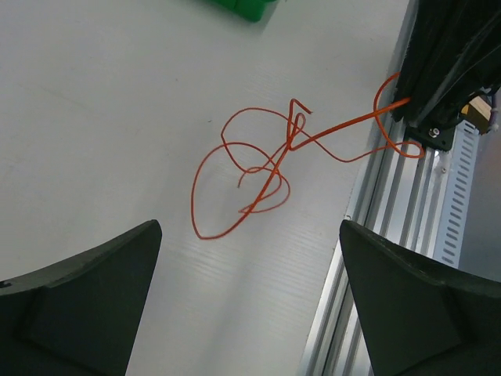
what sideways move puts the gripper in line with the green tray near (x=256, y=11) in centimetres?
Right by 0.6 centimetres.

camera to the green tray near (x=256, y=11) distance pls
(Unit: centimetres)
40.6 centimetres.

